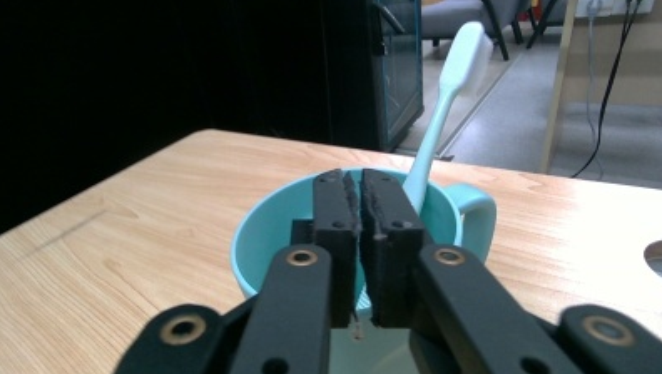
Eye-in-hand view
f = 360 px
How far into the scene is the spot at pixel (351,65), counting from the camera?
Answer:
Close to 1.348 meters.
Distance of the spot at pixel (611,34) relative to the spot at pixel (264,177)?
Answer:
The distance is about 1.173 meters.
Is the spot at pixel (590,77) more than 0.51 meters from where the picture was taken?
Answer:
Yep.
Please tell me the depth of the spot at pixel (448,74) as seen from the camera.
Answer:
About 0.151 meters from the camera.
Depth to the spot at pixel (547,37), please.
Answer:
3.205 meters from the camera.
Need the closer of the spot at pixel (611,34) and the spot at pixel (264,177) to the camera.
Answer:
The spot at pixel (264,177) is the nearer one.
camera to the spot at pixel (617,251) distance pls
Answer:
Looks like 0.236 meters.
